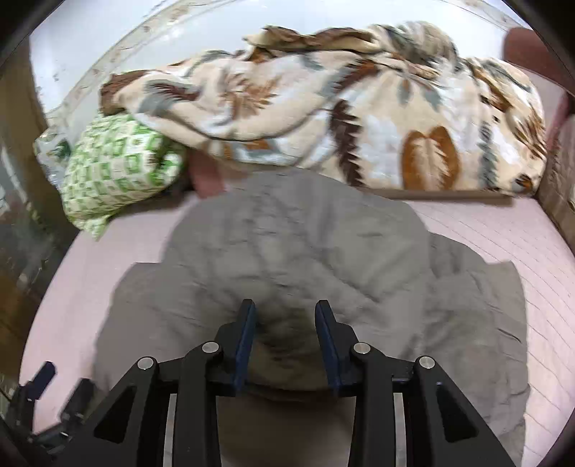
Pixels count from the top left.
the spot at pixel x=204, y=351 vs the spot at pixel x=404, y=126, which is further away The spot at pixel x=404, y=126
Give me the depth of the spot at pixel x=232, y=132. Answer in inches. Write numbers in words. Twelve inches
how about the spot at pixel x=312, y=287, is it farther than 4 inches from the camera Yes
